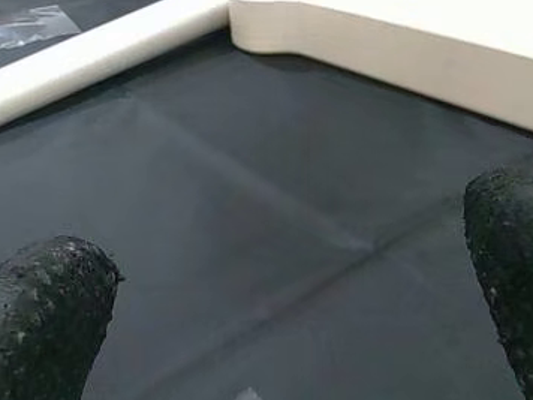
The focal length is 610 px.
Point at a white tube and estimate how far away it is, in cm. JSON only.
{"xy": [5, 95], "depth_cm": 31.9}
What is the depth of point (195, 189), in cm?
25.8
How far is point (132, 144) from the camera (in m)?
0.29
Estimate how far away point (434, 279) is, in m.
0.20
